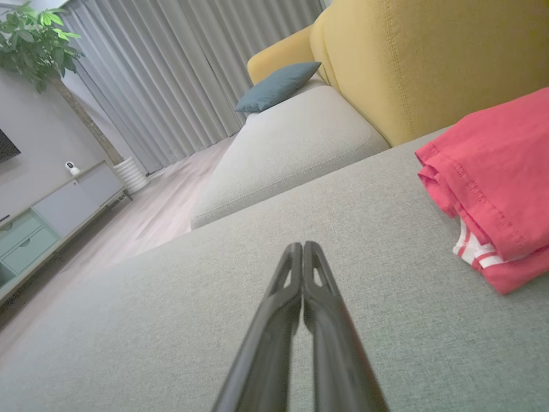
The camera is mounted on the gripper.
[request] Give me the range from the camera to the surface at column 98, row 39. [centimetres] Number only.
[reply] 355
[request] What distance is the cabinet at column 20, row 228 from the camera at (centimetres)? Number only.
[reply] 209
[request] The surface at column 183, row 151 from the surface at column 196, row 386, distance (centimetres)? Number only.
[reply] 415
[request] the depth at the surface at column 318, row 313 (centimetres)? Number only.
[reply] 7
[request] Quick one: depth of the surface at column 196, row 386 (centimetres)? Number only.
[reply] 24
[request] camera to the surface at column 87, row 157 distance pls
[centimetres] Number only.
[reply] 334
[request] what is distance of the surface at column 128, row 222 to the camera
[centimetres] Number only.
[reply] 248
